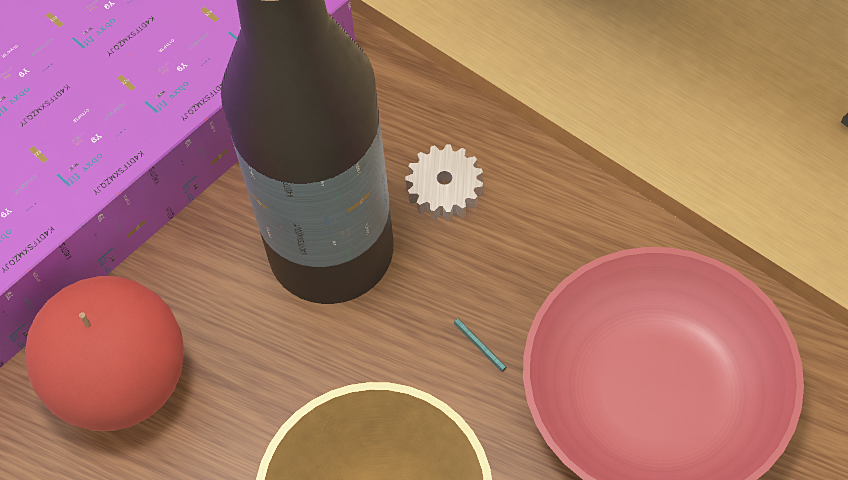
the gear at column 447, row 194 depth value: 26.4 inches.
depth to the bowl at column 662, row 370: 24.9 inches.
the bowl at column 662, row 370 to the gear at column 447, row 194 dist: 5.1 inches.
estimated depth of the spot at pixel column 603, row 468: 23.8 inches.
distance camera to the spot at pixel column 20, row 196: 24.8 inches.
the spot at pixel column 247, row 455–the spot at pixel column 631, row 443 distance: 6.6 inches.
line length the spot at pixel column 603, row 468 to the spot at pixel column 130, row 229: 9.5 inches.
